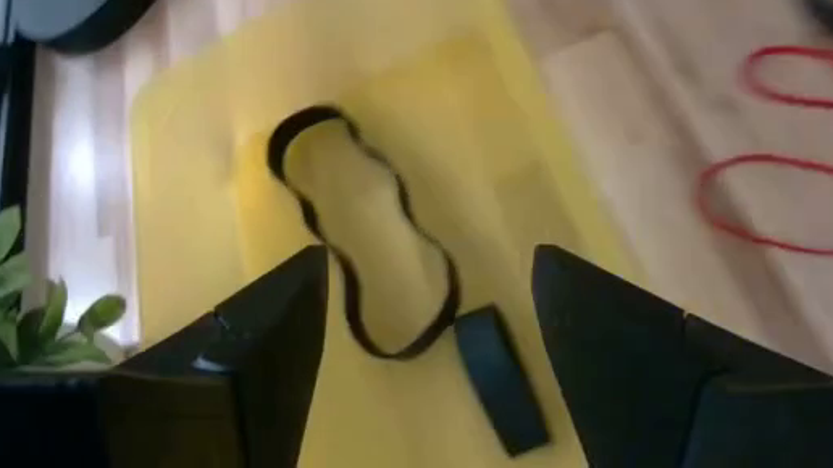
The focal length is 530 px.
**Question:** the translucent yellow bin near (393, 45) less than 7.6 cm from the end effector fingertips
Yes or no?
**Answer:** No.

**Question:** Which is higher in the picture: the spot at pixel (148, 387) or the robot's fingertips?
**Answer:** The robot's fingertips.

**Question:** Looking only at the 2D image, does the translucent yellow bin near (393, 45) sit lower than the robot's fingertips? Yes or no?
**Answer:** No.

